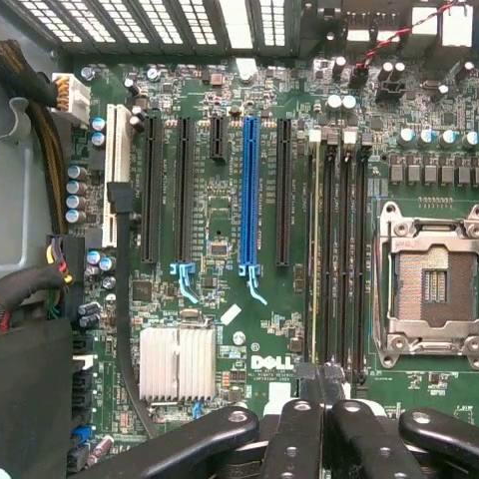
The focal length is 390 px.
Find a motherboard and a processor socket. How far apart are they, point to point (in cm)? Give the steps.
Motherboard: at (315, 195), depth ~ 23.8 cm
Processor socket: at (435, 276), depth ~ 24.4 cm
Offset across the image ~ 9.0 cm
Depth offset = 24.4 - 23.8 = 0.6 cm
Straight-line distance = sqrt(offset across the image**2 + depth offset**2) = sqrt(9.0**2 + 0.6**2) = 9.0 cm
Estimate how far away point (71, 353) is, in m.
0.220
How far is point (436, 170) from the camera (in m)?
0.247
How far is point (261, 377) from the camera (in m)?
0.245
